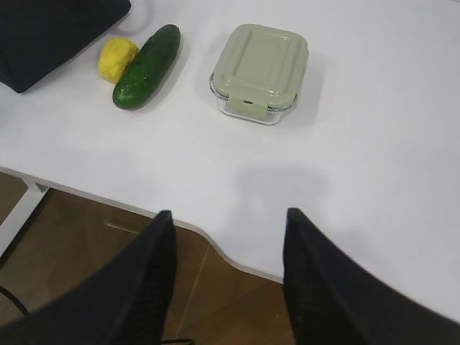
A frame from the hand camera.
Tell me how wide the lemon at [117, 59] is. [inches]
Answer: It's about 1.5 inches across.
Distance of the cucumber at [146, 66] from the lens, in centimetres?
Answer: It's 45.3 centimetres away.
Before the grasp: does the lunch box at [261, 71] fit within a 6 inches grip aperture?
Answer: yes
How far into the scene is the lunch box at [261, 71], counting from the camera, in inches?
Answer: That's 17.1 inches.
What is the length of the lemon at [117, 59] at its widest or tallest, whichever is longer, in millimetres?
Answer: That's around 62 millimetres.
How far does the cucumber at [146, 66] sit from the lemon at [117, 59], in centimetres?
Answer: 4.0 centimetres or so.
